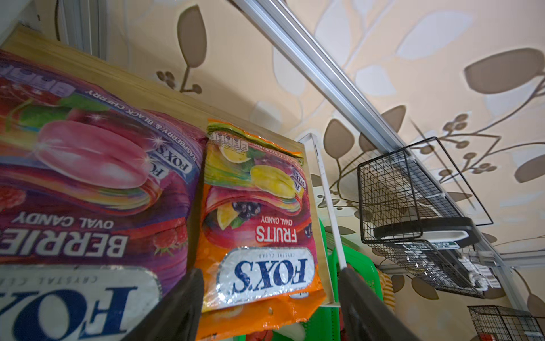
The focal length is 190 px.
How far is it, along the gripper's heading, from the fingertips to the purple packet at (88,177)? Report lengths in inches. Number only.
1.2
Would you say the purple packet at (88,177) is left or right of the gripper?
left
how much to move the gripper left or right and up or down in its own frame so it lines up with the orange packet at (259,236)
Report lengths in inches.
left by 0.3 and down by 0.8
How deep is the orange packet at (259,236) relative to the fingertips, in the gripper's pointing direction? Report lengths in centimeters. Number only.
4.9
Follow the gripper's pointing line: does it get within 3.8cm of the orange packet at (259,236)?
yes
